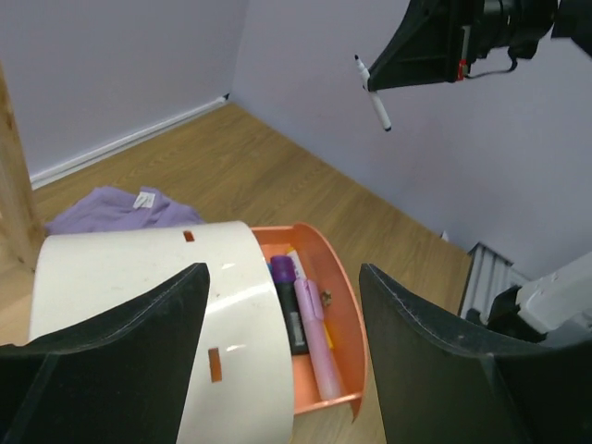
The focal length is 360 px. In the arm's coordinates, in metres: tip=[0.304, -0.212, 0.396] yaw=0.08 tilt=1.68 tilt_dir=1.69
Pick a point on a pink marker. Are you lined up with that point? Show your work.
Pink marker: at (307, 293)
Where the gripper would land if lowered vertically: (220, 401)
Error right in the image ≈ 0.072 m
Error up in the image ≈ 0.118 m
Image right, in the arm's axes = (cos(yaw), sin(yaw)) = (cos(0.08), sin(0.08)) = (0.997, 0.080)
Image up, in the arm's axes = (-sin(yaw), cos(yaw)) = (-0.080, 0.997)
Move = error right × image right + error up × image up = 0.072 × (0.997, 0.080) + 0.118 × (-0.080, 0.997) = (0.062, 0.123) m
New position = tip + move = (0.304, -0.212) + (0.062, 0.123) = (0.366, -0.089) m
Distance to move = √(0.062² + 0.123²) = 0.138 m
Lined up (within 0.02 m)? 0.138 ≥ 0.02, so no
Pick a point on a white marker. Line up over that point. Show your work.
White marker: at (364, 73)
Where the gripper would land if lowered vertically: (220, 401)
Error right in the image ≈ 0.074 m
Error up in the image ≈ 0.263 m
Image right, in the arm's axes = (cos(yaw), sin(yaw)) = (cos(0.08), sin(0.08)) = (0.997, 0.080)
Image up, in the arm's axes = (-sin(yaw), cos(yaw)) = (-0.080, 0.997)
Move = error right × image right + error up × image up = 0.074 × (0.997, 0.080) + 0.263 × (-0.080, 0.997) = (0.053, 0.268) m
New position = tip + move = (0.304, -0.212) + (0.053, 0.268) = (0.357, 0.056) m
Distance to move = √(0.053² + 0.268²) = 0.273 m
Lined up to begin with (within 0.02 m)? 0.273 ≥ 0.02, so no
